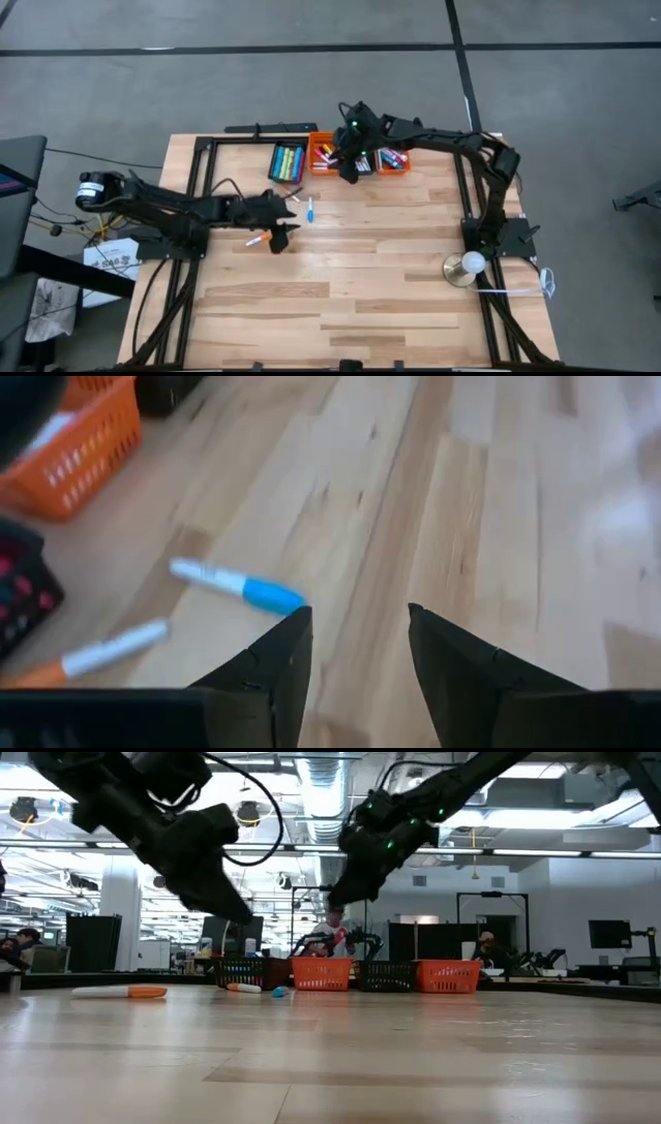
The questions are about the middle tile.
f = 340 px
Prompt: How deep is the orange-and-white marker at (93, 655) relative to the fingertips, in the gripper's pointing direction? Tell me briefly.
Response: It's 6 cm.

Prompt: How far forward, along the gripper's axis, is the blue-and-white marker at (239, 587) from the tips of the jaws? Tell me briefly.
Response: Around 9 cm forward.

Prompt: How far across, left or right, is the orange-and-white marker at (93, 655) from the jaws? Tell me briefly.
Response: Looks like 14 cm left.

